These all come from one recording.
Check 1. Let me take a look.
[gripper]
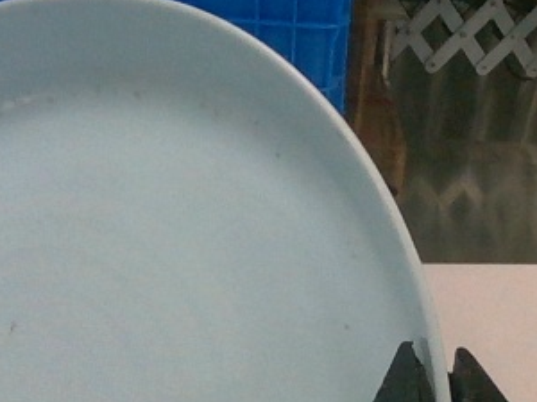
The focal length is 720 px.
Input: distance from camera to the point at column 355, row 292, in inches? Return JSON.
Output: {"result_in": 4.4}
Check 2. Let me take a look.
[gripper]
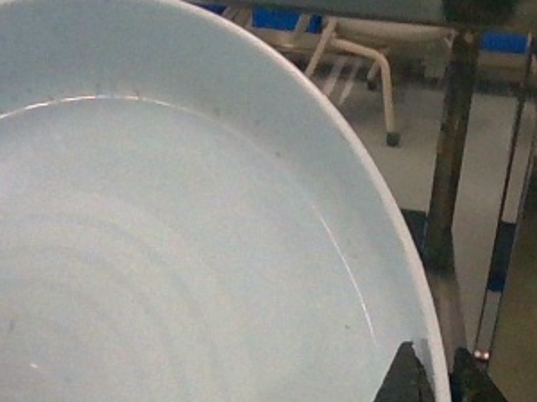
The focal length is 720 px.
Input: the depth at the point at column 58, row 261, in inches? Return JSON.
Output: {"result_in": 5.5}
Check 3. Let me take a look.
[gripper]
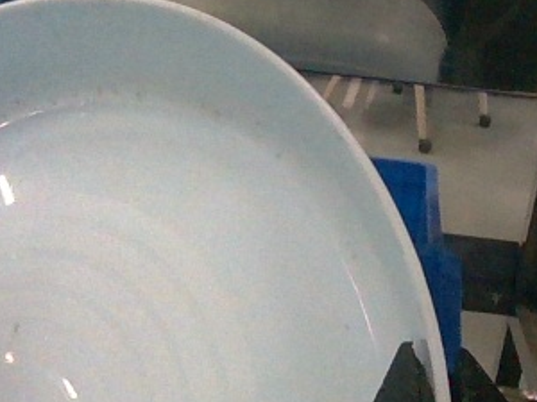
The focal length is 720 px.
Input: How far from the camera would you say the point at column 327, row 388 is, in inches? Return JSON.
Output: {"result_in": 4.2}
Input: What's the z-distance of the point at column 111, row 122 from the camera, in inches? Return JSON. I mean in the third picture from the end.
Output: {"result_in": 5.8}
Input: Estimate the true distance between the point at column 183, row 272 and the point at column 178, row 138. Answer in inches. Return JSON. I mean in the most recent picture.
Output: {"result_in": 1.0}
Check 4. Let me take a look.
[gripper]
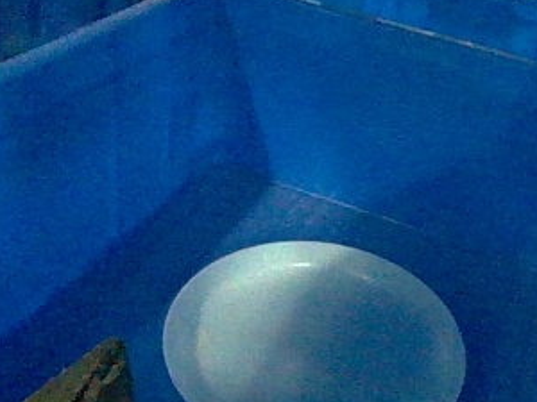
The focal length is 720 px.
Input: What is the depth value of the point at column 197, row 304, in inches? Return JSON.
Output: {"result_in": 18.9}
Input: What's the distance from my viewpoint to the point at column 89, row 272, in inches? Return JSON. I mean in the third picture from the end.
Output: {"result_in": 5.3}
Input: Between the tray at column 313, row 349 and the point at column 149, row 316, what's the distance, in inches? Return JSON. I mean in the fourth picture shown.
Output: {"result_in": 4.3}
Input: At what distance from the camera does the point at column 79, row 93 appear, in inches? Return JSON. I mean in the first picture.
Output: {"result_in": 5.9}
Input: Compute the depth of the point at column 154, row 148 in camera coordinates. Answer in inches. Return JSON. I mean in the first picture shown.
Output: {"result_in": 5.6}
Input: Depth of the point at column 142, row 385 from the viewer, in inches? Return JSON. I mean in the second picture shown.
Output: {"result_in": 4.9}
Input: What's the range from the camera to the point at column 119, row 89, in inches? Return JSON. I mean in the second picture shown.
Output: {"result_in": 5.7}
